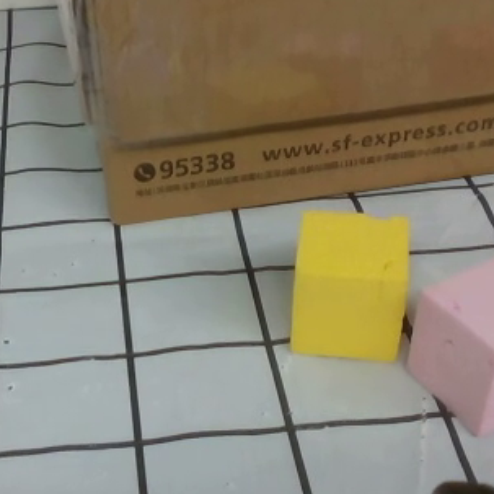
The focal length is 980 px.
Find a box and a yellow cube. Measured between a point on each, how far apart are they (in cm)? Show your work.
Box: pixel (274, 51), depth ≈ 35.6 cm
Yellow cube: pixel (354, 255), depth ≈ 32.4 cm
Difference across the image ≈ 7.8 cm
Depth difference = 35.6 − 32.4 = 3.2 cm
Straight-line distance = √(difference across the image² + depth difference²) = √(7.8² + 3.2²) = 8.4 cm
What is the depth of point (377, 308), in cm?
32.2
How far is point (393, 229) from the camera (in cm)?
33.2
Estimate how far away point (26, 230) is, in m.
0.41
